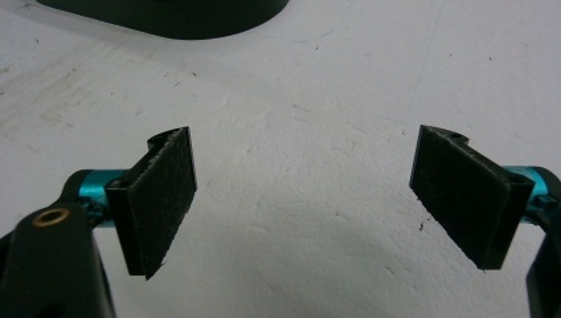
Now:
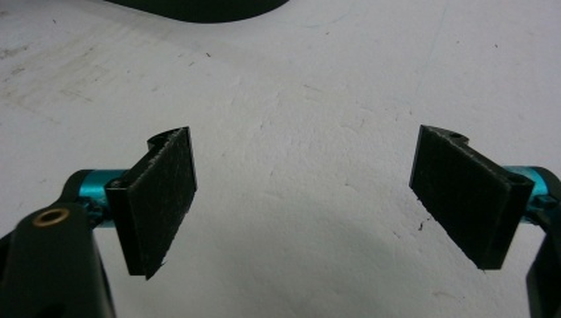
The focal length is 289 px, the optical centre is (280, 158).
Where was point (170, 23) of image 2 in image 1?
[155, 40]
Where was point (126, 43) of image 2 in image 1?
[110, 62]
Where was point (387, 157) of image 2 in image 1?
[379, 182]
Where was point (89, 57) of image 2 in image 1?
[71, 79]
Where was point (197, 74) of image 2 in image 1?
[183, 95]
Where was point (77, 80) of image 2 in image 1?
[58, 104]
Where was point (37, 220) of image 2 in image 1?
on the gripper
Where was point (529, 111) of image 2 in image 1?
[526, 129]
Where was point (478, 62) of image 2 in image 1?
[472, 77]
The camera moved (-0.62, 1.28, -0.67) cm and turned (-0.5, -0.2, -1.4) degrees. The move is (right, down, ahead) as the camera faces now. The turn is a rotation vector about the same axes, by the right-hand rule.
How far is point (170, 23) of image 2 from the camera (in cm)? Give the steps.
Match in image 1: (155, 40)
Lens distortion: small
Corrected for the turn = (155, 40) rotated by (0.5, 0.2, 1.4) degrees = (159, 34)
Disparity in x = 159 − 170 = -11 px
Pixels from centre = 159 − 280 = -121 px
Depth = (focal length × move right − pixels from centre × move ahead) ÷ disparity = (289 × (-0.62) − (-121) × (-0.67)) ÷ (-11) = (-179.18 − 81.07) ÷ (-11) = -260.25 ÷ (-11) = 23.7 cm
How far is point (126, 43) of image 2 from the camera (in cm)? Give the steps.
Match in image 1: (110, 62)
Lens distortion: small
Corrected for the turn = (110, 62) rotated by (0.5, 0.2, 1.4) degrees = (113, 55)
Disparity in x = 113 − 126 = -13 px
Pixels from centre = 113 − 280 = -167 px
Depth = (focal length × move right − pixels from centre × move ahead) ÷ disparity = (289 × (-0.62) − (-167) × (-0.67)) ÷ (-13) = (-179.18 − 111.89) ÷ (-13) = -291.07 ÷ (-13) = 22.4 cm
